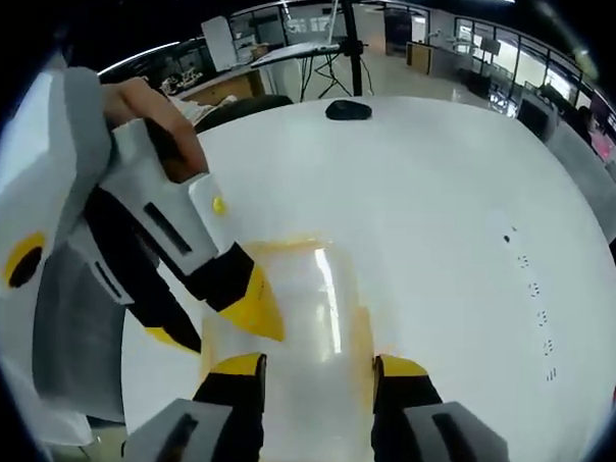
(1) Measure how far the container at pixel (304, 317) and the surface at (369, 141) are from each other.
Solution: 12.4 inches
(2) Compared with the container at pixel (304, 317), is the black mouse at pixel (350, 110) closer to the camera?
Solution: no
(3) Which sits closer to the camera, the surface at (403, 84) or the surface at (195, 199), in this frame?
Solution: the surface at (195, 199)
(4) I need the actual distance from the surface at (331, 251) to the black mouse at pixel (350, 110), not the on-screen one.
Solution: 13.3 inches
